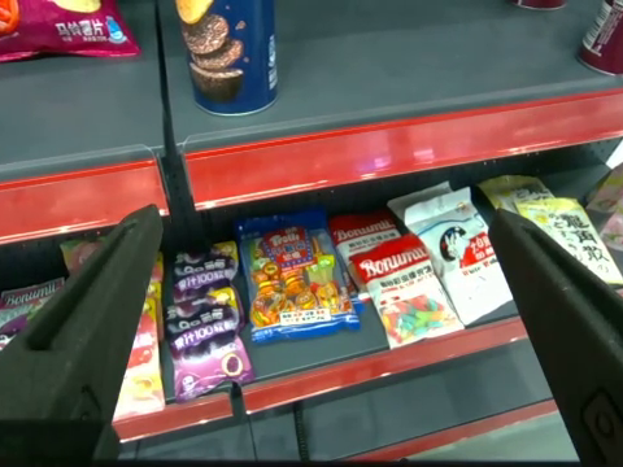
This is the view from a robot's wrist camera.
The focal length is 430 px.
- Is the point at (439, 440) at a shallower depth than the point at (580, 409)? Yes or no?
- no
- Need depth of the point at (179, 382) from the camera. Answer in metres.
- 0.571 m
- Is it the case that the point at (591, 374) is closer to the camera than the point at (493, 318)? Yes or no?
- yes
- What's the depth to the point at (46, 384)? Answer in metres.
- 0.066 m
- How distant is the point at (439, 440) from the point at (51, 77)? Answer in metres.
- 1.006 m
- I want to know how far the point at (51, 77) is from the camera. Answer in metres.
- 0.349 m
